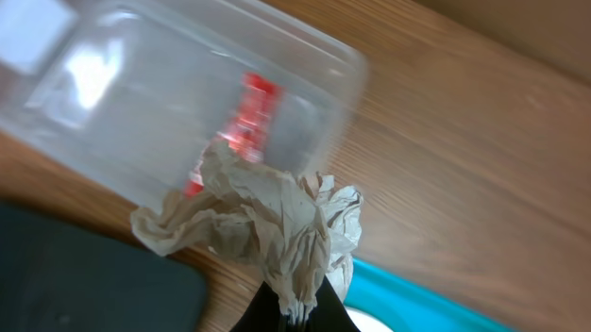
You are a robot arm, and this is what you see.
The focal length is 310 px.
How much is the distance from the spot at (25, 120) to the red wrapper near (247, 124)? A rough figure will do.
0.25 metres
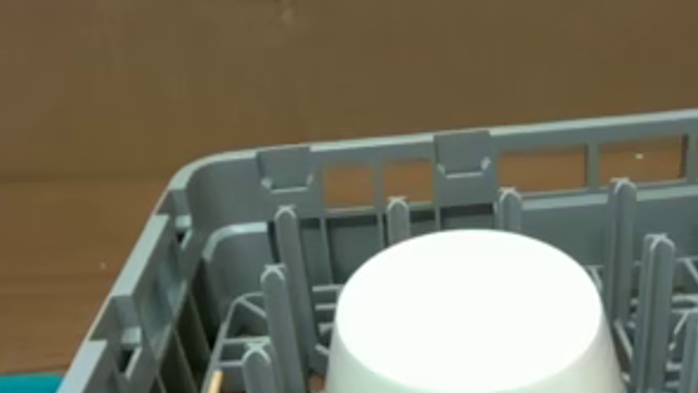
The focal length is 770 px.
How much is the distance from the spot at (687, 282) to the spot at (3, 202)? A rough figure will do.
0.53 metres
